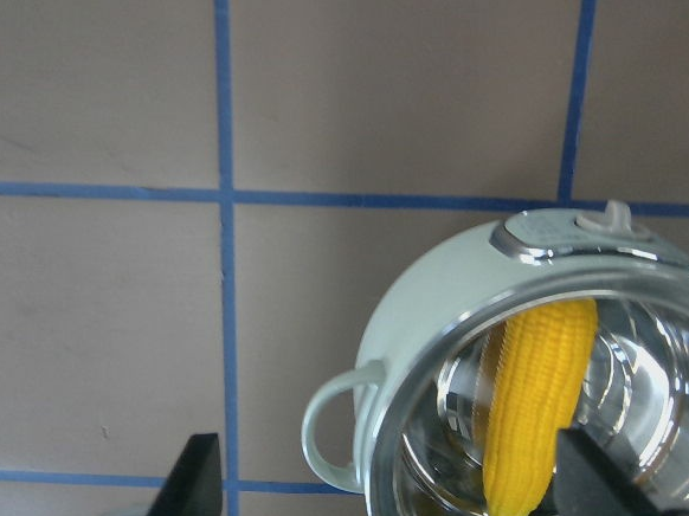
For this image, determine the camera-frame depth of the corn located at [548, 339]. 12.2 inches
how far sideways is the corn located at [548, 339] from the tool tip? Right by 4.1 inches
